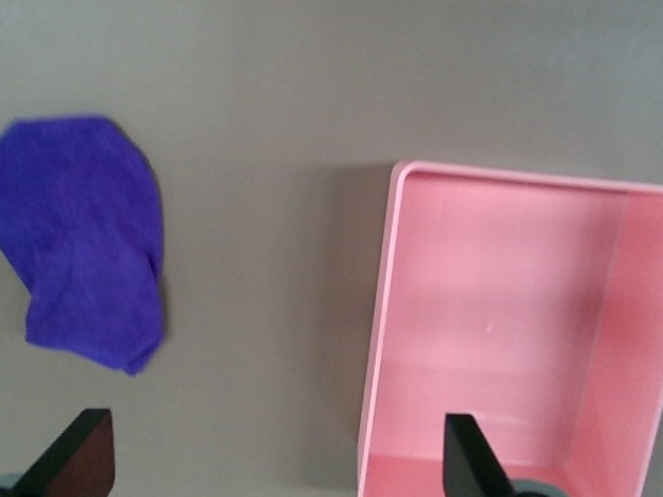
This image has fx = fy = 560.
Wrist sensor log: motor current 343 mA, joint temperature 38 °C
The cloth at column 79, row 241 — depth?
That's 501 mm.

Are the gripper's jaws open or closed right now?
Open

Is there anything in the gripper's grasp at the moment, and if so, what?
Nothing in its grasp

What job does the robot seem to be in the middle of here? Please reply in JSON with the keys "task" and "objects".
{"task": "possibly putting the cloth into the bin", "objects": ["blue-purple cloth", "pink bin"]}

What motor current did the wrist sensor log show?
343 mA

